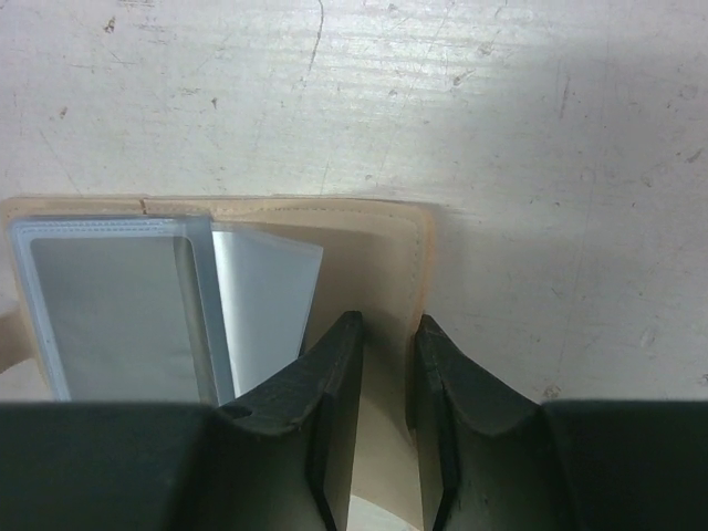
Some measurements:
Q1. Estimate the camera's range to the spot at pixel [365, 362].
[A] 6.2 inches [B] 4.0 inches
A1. A

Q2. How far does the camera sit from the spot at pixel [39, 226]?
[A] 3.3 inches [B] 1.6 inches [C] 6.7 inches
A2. C

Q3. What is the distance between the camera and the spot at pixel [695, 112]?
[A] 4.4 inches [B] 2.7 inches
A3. A

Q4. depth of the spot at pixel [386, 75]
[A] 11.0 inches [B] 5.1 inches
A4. B

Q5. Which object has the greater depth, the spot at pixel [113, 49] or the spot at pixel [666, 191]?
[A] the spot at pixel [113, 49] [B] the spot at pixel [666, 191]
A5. A

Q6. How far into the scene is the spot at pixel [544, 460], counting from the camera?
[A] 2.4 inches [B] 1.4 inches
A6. B

